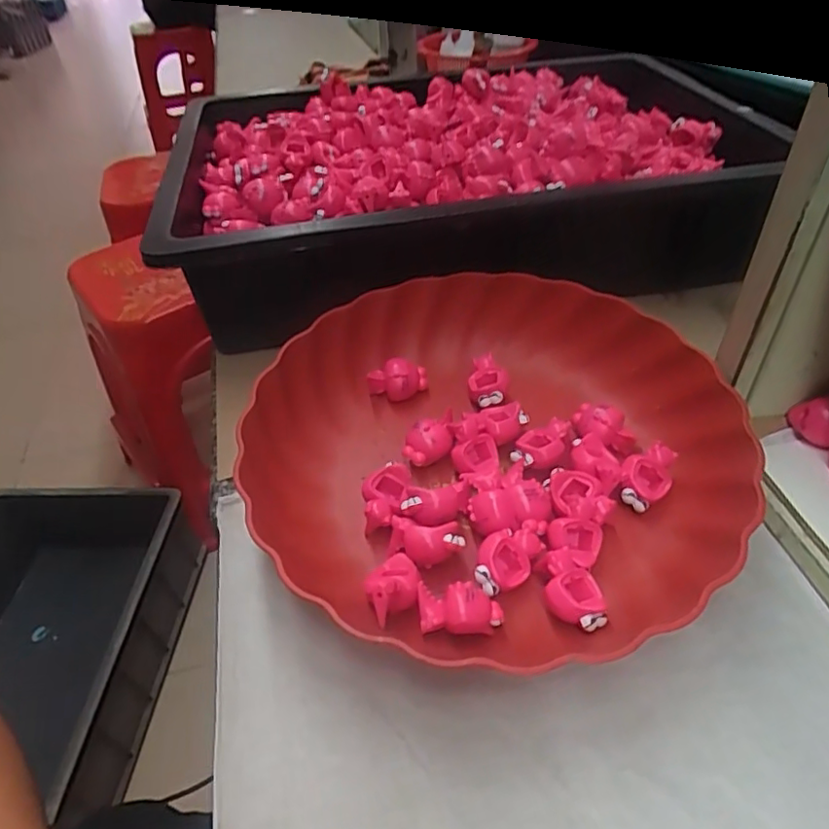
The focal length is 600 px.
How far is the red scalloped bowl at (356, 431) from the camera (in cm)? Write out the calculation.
Edges: (235, 470), (764, 470)
True span ≈ 27.9 cm
Span in the image = 764 - 235 = 529 px
Depth = focal length · true span / span in the image = 600 · 27.9 / 529 = 31.6 cm
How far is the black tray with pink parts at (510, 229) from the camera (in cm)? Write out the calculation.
Edges: (142, 238), (789, 156)
True span ≈ 52.9 cm
Span in the image = √((789 - 142)² + (238 - 156)²) = 652 px
Depth = focal length · true span / span in the image = 600 · 52.9 / 652 = 48.7 cm
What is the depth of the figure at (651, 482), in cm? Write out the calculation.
Edges: (647, 448), (647, 509)
True span ≈ 3.1 cm
Span in the image = 509 - 448 = 61 px
Depth = focal length · true span / span in the image = 600 · 3.1 / 61 = 30.5 cm
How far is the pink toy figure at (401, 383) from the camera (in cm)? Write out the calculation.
Edges: (366, 380), (427, 380)
True span ≈ 3.7 cm
Span in the image = 427 - 366 = 61 px
Depth = focal length · true span / span in the image = 600 · 3.7 / 61 = 36.4 cm
